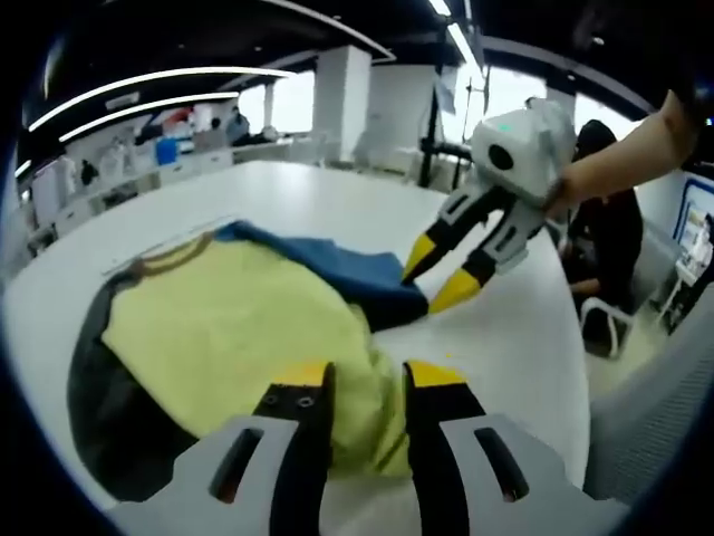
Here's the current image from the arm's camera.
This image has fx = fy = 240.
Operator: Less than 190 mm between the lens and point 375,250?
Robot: Nope
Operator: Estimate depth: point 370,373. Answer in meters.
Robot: 0.111 m
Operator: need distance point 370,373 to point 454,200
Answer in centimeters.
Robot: 17.1 cm
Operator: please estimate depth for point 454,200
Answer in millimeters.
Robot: 208 mm
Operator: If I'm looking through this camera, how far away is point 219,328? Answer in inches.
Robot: 5.6 in
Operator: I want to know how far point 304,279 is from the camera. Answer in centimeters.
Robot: 18.4 cm
